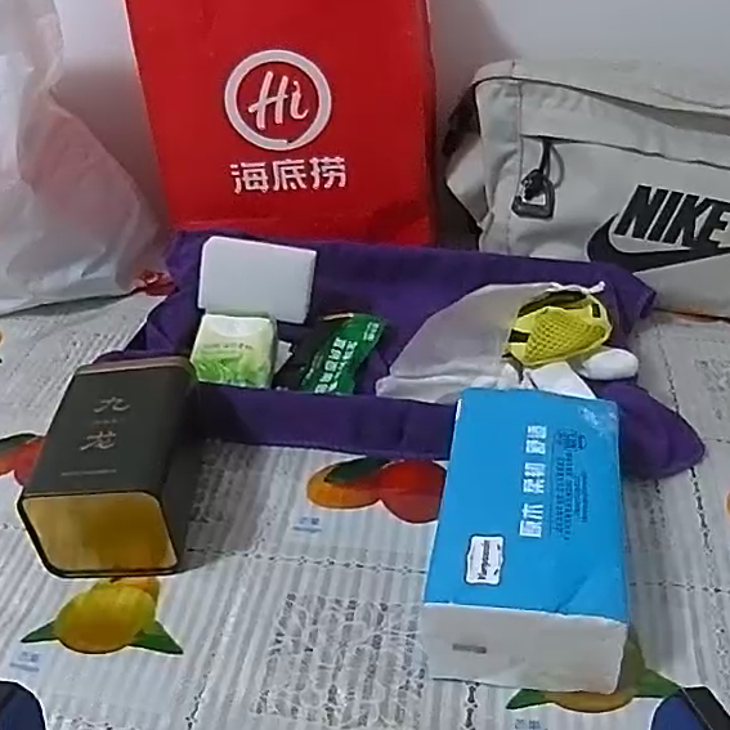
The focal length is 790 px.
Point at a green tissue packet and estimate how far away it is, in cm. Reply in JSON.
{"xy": [232, 348], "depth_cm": 52.1}
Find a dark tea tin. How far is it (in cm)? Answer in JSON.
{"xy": [112, 460], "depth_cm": 39.9}
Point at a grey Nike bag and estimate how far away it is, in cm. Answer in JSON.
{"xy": [676, 191], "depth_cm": 54.0}
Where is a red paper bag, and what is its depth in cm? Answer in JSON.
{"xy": [287, 92], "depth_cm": 57.2}
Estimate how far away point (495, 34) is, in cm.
63.0
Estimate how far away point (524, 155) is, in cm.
58.0
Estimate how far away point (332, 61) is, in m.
0.55
